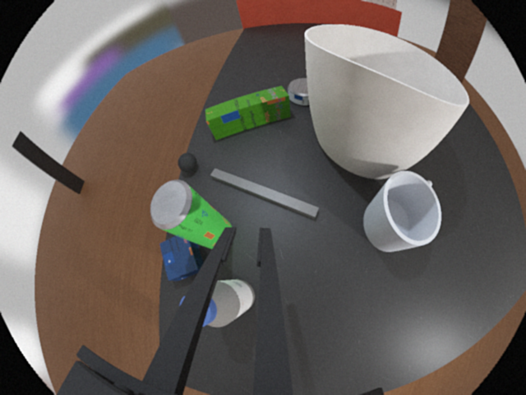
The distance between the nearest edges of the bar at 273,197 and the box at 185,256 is 4.1 inches.
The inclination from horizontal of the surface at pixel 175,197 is 0 degrees.
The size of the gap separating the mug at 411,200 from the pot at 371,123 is 0.6 inches.
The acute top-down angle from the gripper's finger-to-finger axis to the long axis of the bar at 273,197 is 25 degrees.
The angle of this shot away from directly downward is 26 degrees.
